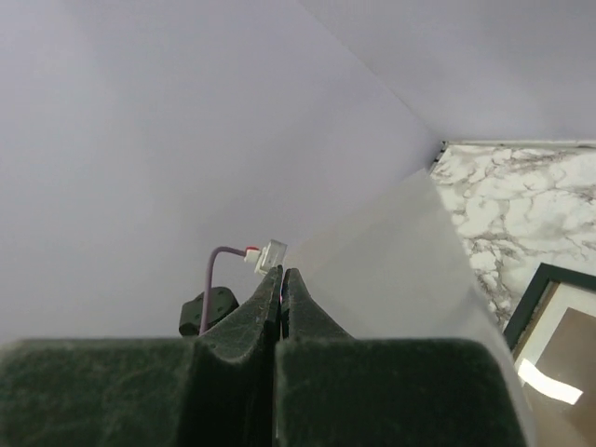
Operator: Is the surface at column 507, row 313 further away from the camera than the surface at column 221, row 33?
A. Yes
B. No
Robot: B
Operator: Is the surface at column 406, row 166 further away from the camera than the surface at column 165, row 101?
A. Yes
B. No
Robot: A
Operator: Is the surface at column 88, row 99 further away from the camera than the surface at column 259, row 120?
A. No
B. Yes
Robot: A
